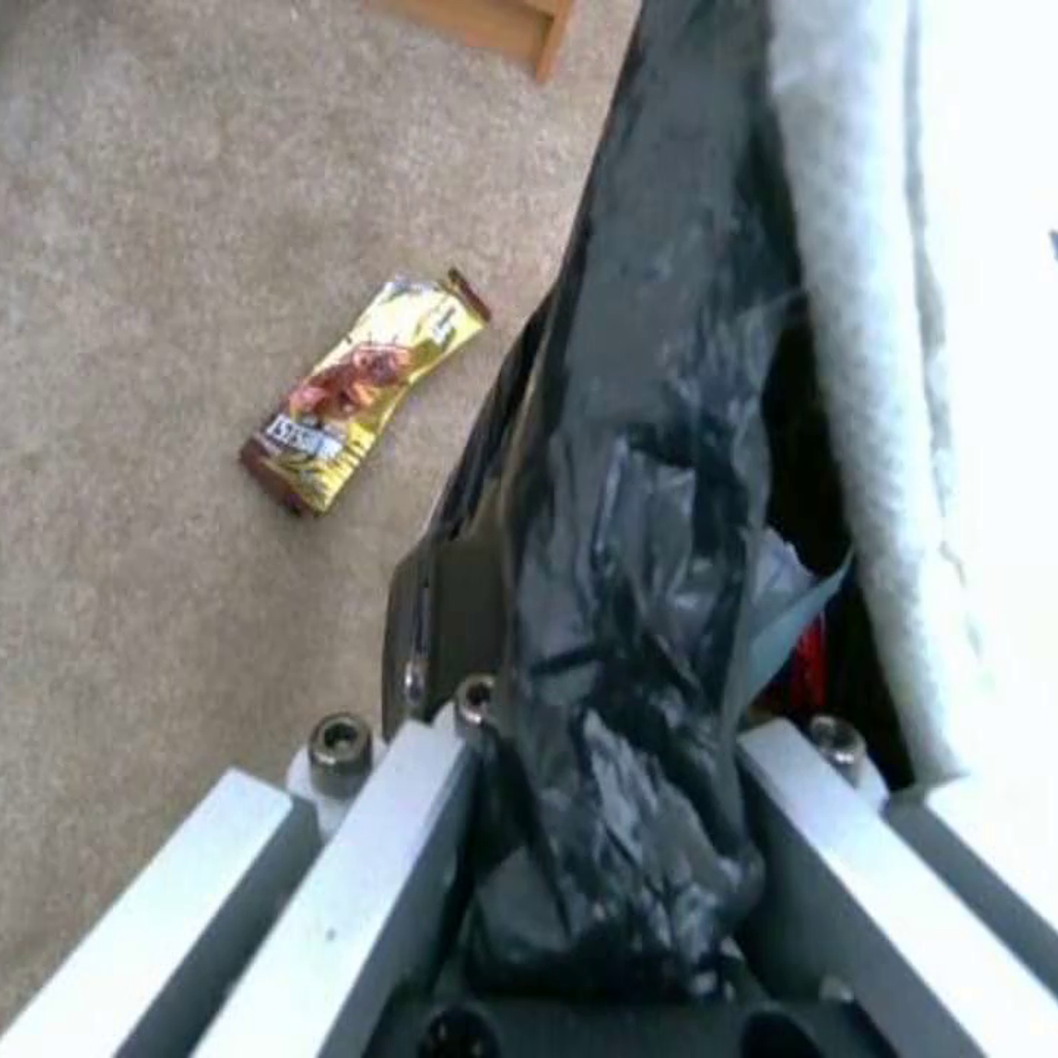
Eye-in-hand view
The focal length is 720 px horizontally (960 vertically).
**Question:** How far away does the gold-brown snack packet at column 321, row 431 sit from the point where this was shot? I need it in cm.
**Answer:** roughly 52.9 cm

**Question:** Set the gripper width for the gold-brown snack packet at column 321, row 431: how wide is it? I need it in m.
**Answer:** roughly 0.063 m

